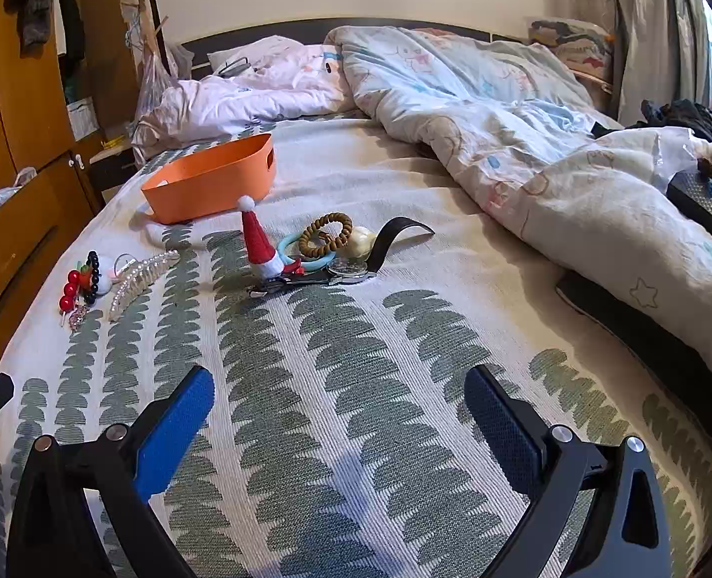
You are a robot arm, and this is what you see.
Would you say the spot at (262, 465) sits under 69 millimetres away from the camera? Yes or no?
no
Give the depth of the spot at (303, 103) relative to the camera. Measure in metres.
roughly 0.753 metres
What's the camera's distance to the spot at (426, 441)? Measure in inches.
roughly 6.0 inches
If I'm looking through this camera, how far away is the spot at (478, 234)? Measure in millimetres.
roughly 307 millimetres
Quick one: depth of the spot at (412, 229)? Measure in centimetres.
roughly 31.8 centimetres
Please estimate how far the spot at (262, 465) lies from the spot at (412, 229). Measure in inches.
roughly 10.3 inches
